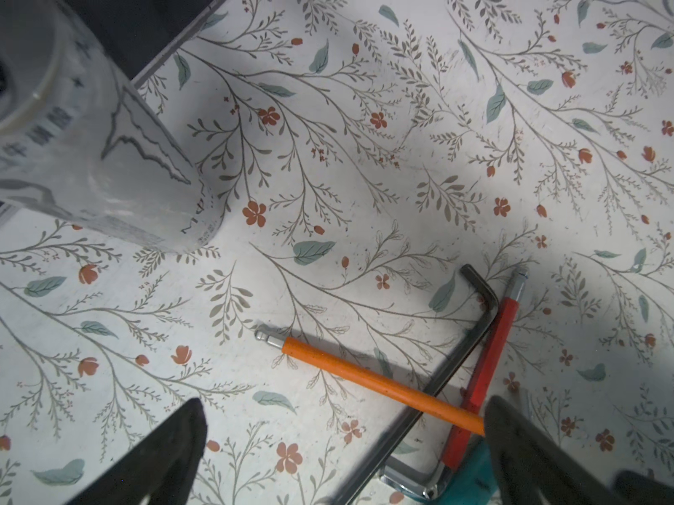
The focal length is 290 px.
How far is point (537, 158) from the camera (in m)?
0.261
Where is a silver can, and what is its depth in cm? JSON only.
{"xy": [48, 131], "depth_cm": 7.2}
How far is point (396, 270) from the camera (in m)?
0.227
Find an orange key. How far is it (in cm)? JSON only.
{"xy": [376, 380], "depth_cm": 19.8}
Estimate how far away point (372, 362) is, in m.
0.215
